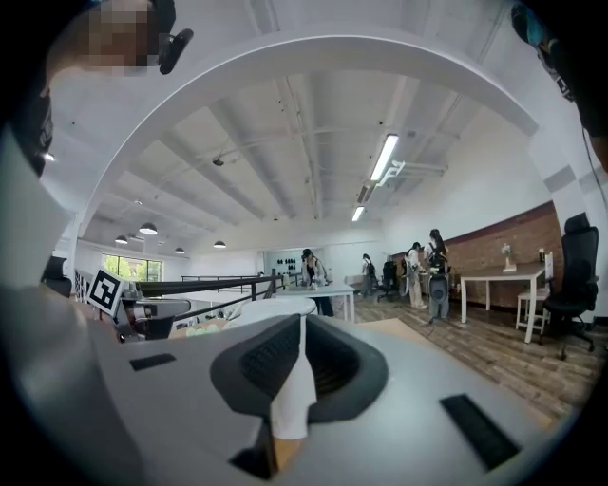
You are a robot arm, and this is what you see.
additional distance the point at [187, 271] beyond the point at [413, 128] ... 4.41 metres
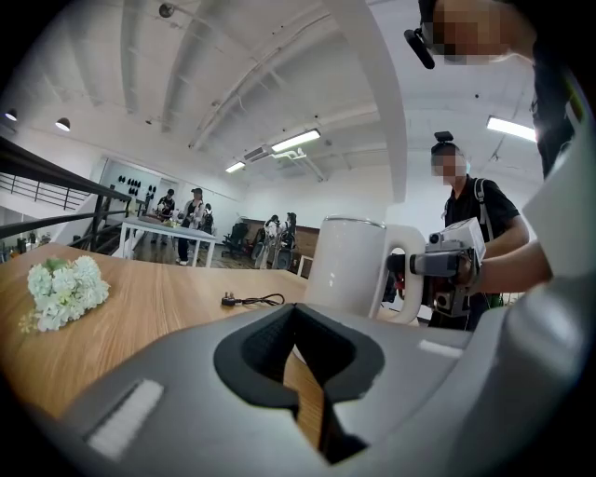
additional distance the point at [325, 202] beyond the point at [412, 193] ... 1.36 metres
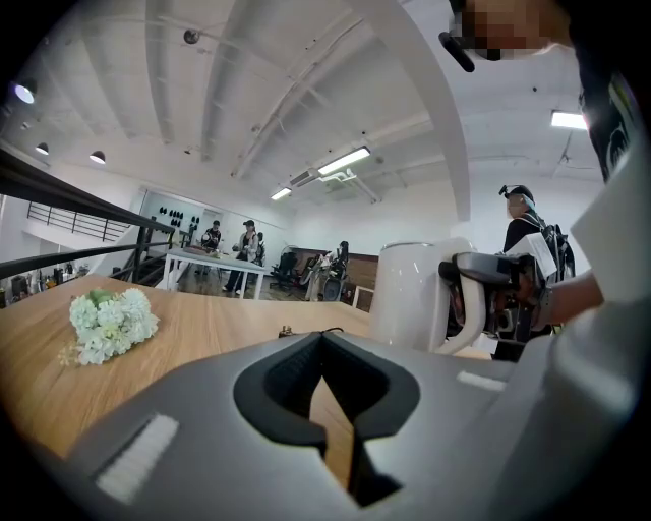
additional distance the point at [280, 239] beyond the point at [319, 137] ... 3.60 metres
